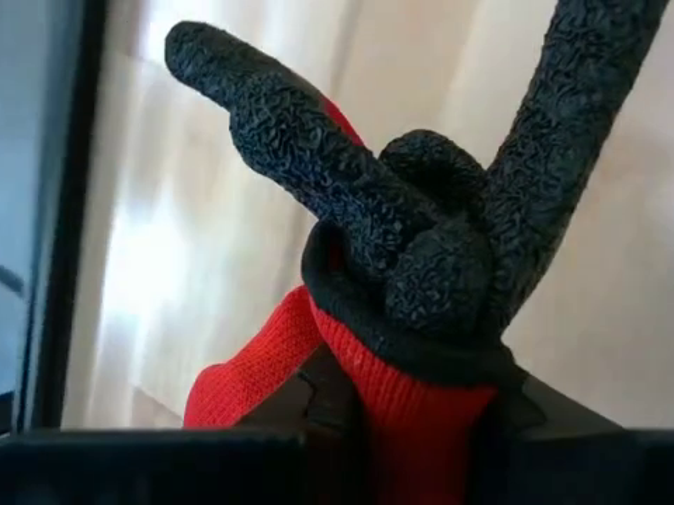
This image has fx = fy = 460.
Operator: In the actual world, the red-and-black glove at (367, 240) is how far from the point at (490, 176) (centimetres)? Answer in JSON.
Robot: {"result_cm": 2.3}
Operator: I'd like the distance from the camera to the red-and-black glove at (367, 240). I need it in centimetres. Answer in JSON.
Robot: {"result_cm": 7.2}
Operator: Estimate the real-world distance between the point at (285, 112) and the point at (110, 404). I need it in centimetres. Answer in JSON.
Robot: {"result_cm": 27.3}
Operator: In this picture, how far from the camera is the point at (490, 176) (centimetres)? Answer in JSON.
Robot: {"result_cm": 7.3}
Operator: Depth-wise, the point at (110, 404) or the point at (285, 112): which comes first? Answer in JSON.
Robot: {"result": "point at (285, 112)"}
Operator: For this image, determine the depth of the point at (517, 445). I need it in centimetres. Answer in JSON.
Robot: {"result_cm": 5.5}
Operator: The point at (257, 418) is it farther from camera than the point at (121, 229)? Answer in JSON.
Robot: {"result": false}
